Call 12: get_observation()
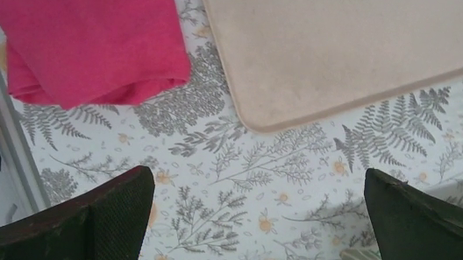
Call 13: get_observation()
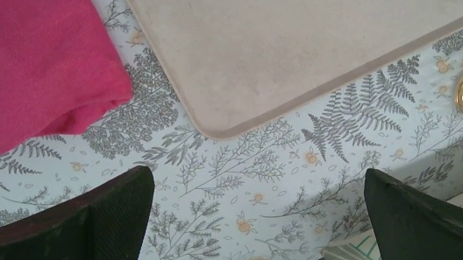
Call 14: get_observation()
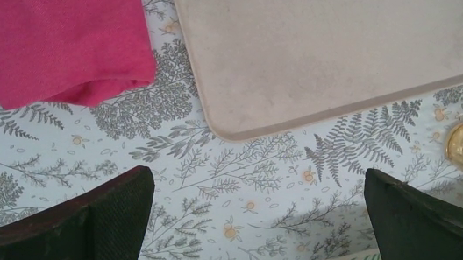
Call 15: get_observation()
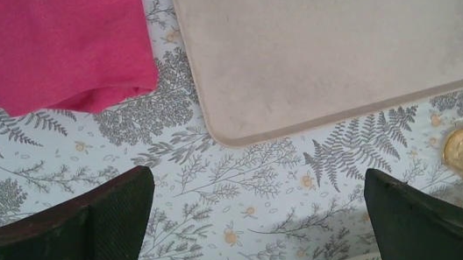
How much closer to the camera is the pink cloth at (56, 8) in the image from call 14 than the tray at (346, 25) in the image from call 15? 3.7 inches
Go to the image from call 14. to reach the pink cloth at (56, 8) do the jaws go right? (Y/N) N
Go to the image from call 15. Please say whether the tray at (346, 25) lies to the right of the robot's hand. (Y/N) Y
